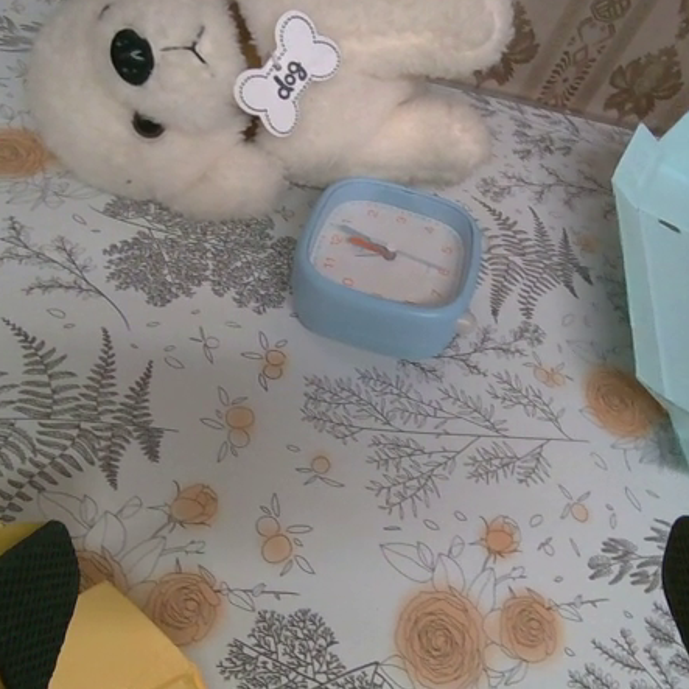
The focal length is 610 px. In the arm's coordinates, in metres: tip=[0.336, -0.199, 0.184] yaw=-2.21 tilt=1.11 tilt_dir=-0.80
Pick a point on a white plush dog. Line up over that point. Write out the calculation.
White plush dog: pixel (243, 76)
Going straight down, the gripper lands at: (234, 675)
Gap right in the picture: about -0.033 m
Gap up in the picture: about 0.230 m
Picture right, in the arm's axes = (cos(yaw), sin(yaw)) = (cos(-2.21), sin(-2.21)) = (-0.597, -0.803)
Picture up, in the arm's axes = (-sin(yaw), cos(yaw)) = (0.803, -0.597)
Move = gap right * picture right + gap up * picture up = -0.033 * (-0.597, -0.803) + 0.230 * (0.803, -0.597) = (0.204, -0.111) m
Goal = tip + move = (0.336, -0.199) + (0.204, -0.111) = (0.540, -0.310) m
Distance to move = sqrt(0.204^2 + (-0.111)^2) = 0.232 m
Already lined up (within 0.02 m)? 0.232 >= 0.02, so no
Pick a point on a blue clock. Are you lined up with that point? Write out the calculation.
Blue clock: pixel (388, 266)
Going straight down, the gripper lands at: (234, 675)
Gap right in the picture: about 0.054 m
Gap up in the picture: about 0.181 m
Picture right, in the arm's axes = (cos(yaw), sin(yaw)) = (cos(-2.21), sin(-2.21)) = (-0.597, -0.803)
Picture up, in the arm's axes = (-sin(yaw), cos(yaw)) = (0.803, -0.597)
Move = gap right * picture right + gap up * picture up = 0.054 * (-0.597, -0.803) + 0.181 * (0.803, -0.597) = (0.113, -0.151) m
Goal = tip + move = (0.336, -0.199) + (0.113, -0.151) = (0.449, -0.350) m
Distance to move = sqrt(0.113^2 + (-0.151)^2) = 0.189 m
Lined up (within 0.02 m)? 0.189 >= 0.02, so no
